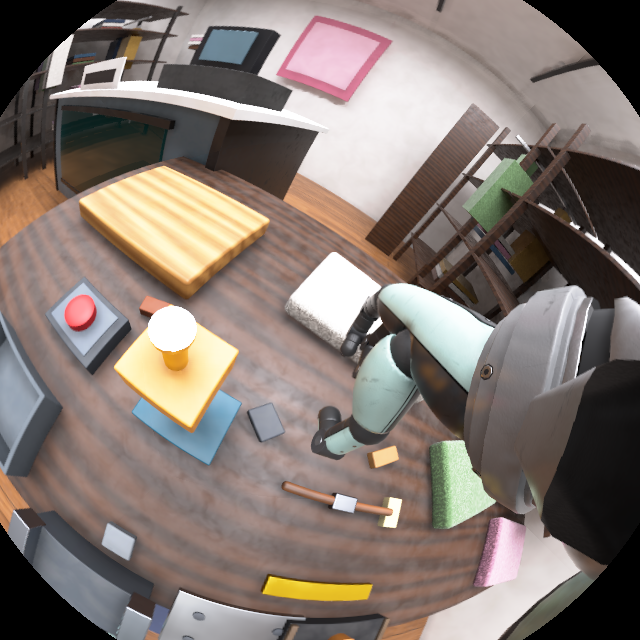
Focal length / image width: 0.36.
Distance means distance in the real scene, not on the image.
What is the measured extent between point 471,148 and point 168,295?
2970 mm

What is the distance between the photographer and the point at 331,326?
1.362 feet

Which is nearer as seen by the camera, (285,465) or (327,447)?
(327,447)

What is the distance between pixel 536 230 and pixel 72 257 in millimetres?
2414

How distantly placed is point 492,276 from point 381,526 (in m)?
1.487

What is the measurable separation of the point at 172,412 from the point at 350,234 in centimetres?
286.1

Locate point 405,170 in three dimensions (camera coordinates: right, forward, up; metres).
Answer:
(1.329, 2.850, 2.324)

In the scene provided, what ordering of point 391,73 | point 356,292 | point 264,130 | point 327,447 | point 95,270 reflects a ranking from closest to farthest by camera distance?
point 327,447
point 95,270
point 356,292
point 264,130
point 391,73

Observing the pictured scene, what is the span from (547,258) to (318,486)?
2.449m

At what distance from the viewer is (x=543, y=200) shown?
144.9 centimetres

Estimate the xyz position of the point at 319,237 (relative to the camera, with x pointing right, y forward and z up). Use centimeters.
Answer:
(-0.2, 67.9, 25.7)

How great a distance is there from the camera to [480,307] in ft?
7.343

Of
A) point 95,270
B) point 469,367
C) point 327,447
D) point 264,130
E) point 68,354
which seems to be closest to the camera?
point 469,367

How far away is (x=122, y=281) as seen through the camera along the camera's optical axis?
29.7 centimetres

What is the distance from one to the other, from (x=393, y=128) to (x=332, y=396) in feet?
12.454

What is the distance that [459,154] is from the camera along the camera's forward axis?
172.3 centimetres

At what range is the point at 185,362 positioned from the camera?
128 millimetres

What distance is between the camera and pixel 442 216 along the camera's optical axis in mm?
3131

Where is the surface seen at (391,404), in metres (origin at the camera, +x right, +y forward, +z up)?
(0.030, 0.087, -0.035)

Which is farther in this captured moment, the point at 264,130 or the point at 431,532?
the point at 264,130

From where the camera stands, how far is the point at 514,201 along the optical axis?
1.082 metres

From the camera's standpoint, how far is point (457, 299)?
203.4 cm

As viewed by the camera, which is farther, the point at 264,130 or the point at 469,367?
the point at 264,130
